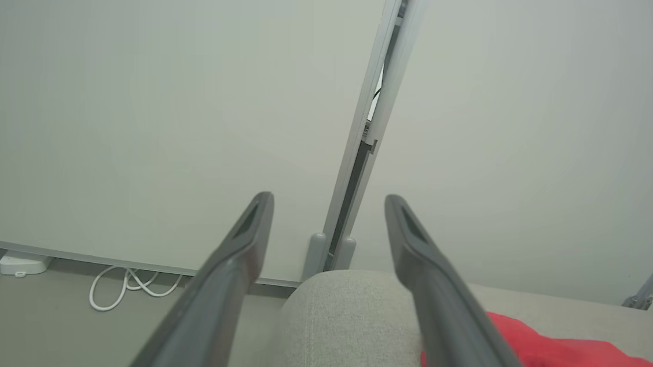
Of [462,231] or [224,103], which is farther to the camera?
[462,231]

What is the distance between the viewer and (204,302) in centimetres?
6.4

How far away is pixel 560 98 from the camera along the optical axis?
2.080 feet

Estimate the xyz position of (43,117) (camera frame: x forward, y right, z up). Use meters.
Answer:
(0.553, -0.571, 0.133)

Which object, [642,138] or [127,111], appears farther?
[642,138]

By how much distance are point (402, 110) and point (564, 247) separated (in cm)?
67.9

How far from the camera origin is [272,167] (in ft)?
2.101

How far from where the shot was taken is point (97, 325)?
1.970ft

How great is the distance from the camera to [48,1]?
48.4 centimetres

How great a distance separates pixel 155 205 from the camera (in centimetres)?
64.6

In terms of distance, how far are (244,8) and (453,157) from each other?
545mm

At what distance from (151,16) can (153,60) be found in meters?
0.076

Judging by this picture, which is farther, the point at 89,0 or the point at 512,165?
the point at 512,165

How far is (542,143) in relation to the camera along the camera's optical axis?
67.4 centimetres

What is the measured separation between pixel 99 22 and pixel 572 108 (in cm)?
101.6

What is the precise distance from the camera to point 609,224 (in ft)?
2.609

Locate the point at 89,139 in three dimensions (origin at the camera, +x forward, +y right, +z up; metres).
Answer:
(0.578, -0.490, 0.091)
